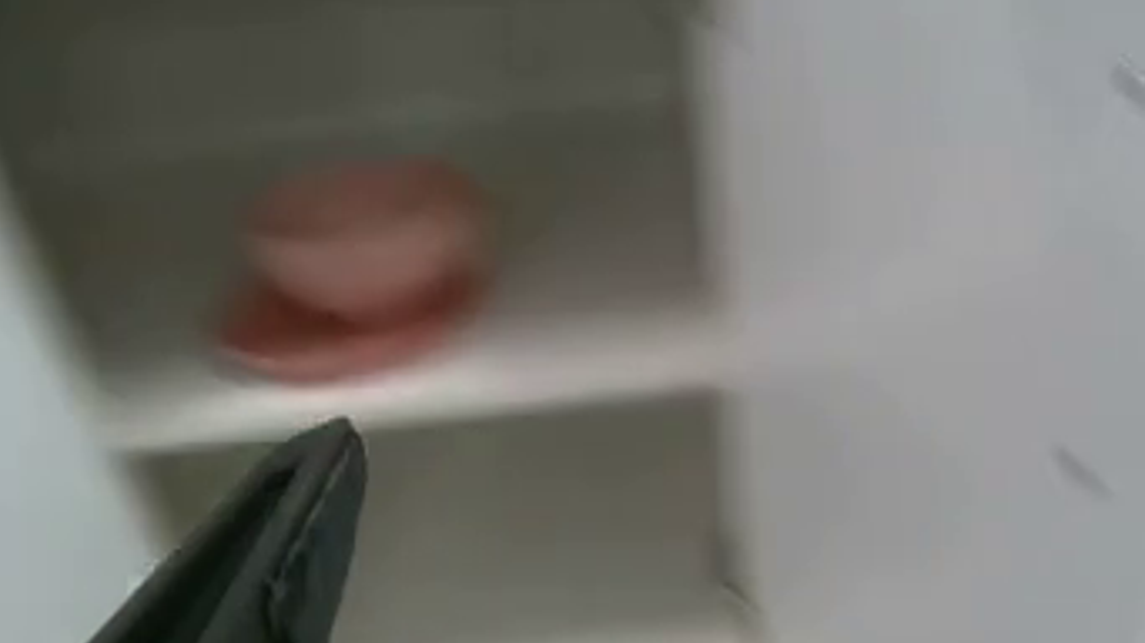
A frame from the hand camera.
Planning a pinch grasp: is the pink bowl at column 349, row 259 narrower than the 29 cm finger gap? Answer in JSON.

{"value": true}

